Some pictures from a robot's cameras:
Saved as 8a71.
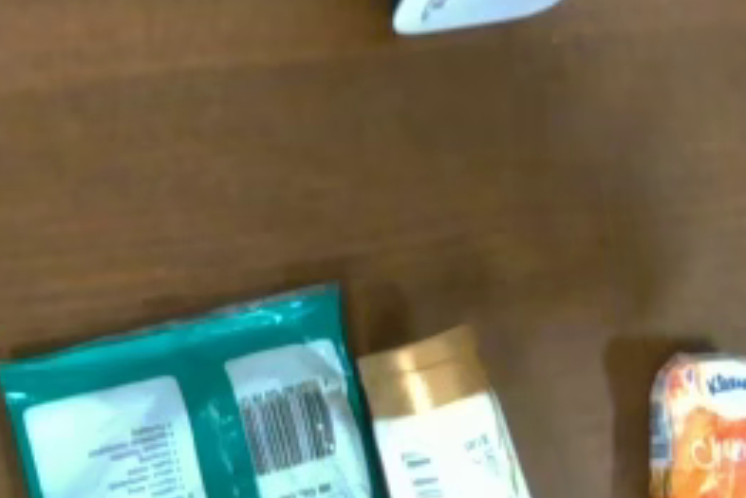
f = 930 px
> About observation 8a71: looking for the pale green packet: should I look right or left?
Left
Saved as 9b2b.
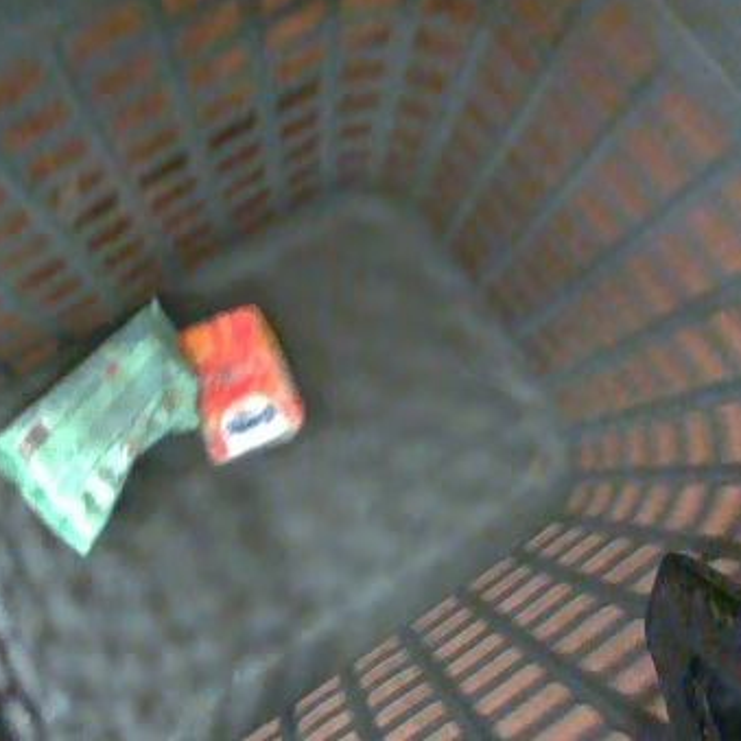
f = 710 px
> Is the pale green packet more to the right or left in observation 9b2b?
Left
